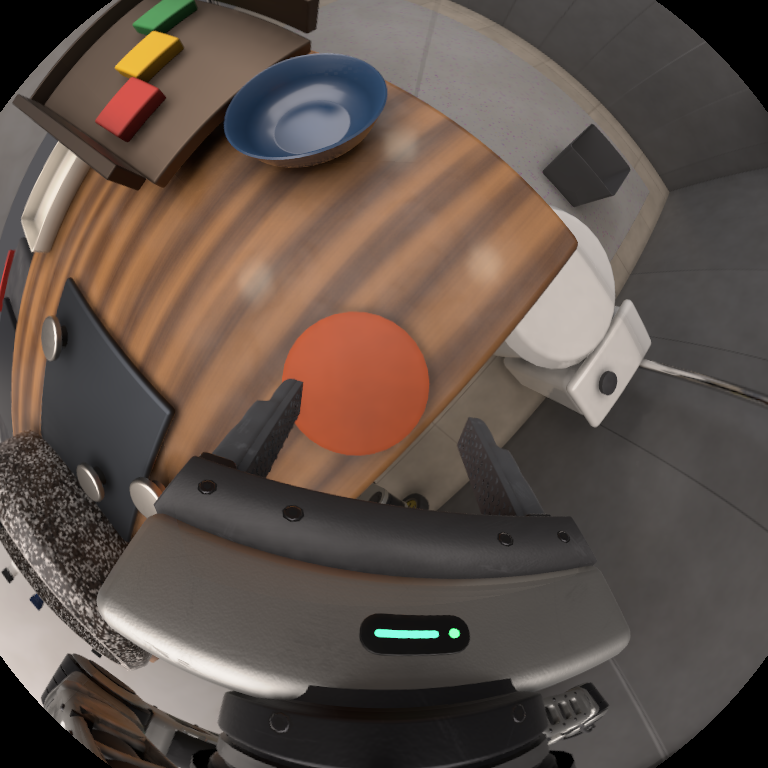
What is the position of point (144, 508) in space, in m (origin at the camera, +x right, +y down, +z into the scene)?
(-0.243, 0.126, 0.195)

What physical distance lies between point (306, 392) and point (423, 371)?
8.7 cm

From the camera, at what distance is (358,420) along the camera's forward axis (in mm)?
209

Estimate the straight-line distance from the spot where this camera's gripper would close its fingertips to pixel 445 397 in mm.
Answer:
82

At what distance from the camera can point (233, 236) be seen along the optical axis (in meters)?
0.182

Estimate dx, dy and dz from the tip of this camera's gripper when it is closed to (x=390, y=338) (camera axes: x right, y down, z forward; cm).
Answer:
(0.4, -4.9, 4.5)

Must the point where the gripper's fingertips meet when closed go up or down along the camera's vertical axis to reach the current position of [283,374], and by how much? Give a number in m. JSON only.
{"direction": "up", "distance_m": 0.024}

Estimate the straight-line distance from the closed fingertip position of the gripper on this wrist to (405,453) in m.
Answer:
1.125

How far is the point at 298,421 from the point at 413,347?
0.336ft

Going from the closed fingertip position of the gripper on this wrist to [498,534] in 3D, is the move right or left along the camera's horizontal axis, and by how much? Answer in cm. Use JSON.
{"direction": "right", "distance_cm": 2.8}

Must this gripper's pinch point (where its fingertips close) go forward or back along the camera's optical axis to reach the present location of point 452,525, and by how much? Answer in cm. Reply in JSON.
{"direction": "back", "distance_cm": 9.1}

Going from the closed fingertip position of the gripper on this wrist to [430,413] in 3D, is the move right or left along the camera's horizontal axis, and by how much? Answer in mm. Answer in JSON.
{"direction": "right", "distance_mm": 37}

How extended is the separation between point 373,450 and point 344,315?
0.341 ft

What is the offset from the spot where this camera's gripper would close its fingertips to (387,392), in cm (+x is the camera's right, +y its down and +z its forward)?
(0.2, -1.1, 5.3)

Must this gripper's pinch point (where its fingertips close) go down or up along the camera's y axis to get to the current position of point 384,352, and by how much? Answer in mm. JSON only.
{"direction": "up", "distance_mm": 39}

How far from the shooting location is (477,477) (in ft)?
0.398

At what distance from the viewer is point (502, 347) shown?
0.792m

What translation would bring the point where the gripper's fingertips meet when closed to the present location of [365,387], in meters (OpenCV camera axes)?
(-0.014, -0.015, 0.052)

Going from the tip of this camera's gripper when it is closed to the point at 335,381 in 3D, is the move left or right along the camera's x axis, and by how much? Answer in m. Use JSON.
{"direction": "left", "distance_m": 0.035}

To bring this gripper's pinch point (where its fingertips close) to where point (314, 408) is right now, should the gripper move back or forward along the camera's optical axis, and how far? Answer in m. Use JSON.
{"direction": "forward", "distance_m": 0.054}
